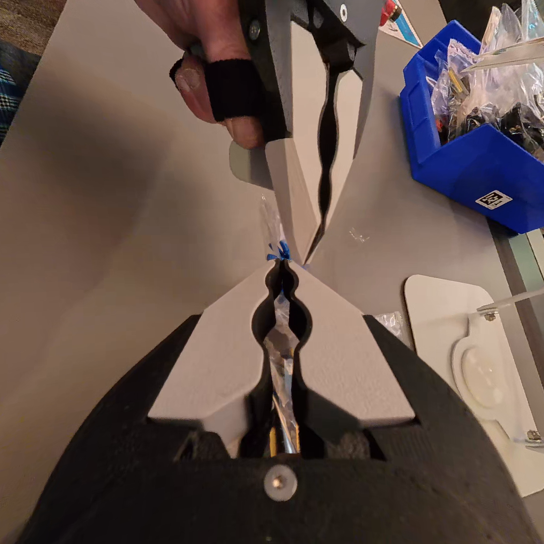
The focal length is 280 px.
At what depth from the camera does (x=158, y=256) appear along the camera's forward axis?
0.685 feet

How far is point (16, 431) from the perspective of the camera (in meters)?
0.143

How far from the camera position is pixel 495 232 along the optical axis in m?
0.444

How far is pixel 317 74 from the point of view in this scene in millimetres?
130

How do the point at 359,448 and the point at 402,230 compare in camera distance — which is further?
the point at 402,230

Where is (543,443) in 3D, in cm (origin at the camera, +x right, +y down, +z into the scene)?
(26.7, 16.9, 25.3)

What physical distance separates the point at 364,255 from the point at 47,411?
0.279 meters

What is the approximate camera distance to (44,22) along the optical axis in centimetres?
110.6

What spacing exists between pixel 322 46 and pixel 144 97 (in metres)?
0.180

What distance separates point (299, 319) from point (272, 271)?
27mm

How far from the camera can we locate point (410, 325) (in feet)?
0.935

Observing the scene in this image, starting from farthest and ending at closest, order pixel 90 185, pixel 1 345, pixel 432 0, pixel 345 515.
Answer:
pixel 432 0 > pixel 90 185 > pixel 1 345 > pixel 345 515

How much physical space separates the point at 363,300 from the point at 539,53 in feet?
0.834

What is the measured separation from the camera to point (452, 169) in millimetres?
369

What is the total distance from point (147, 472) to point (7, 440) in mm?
150

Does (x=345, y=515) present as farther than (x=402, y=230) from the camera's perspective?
No

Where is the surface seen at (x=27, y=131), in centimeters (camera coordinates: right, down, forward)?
(-16.7, -9.5, 20.7)

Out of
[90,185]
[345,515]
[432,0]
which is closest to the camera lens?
[345,515]

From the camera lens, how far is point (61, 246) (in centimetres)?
18.7

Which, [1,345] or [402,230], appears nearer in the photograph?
[1,345]

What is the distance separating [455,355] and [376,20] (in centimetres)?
29.1

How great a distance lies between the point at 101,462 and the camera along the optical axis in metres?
0.055

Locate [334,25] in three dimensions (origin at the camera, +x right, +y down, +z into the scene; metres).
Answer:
(0.029, -0.110, 0.132)
